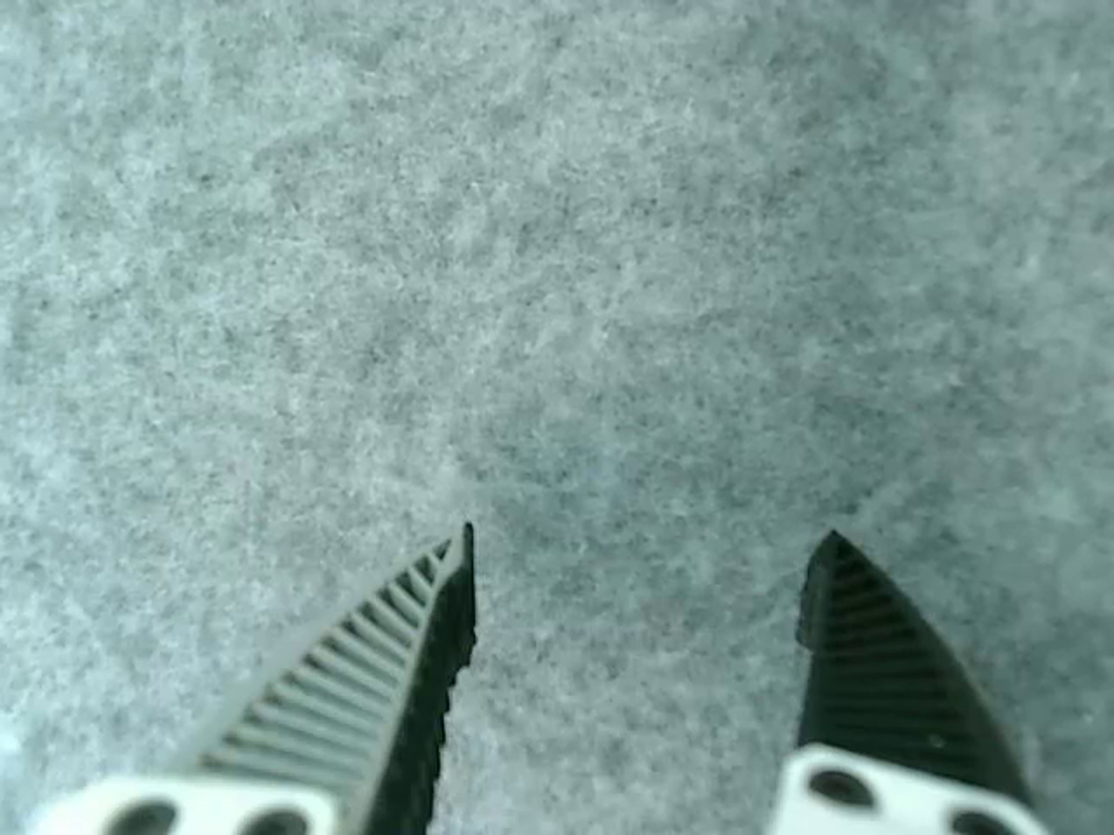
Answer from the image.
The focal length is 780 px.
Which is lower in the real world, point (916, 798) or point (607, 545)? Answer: point (607, 545)
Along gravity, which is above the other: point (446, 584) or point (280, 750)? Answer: point (280, 750)
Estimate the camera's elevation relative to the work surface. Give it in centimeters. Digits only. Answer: 14.5
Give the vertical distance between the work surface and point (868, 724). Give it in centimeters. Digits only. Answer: 6.1
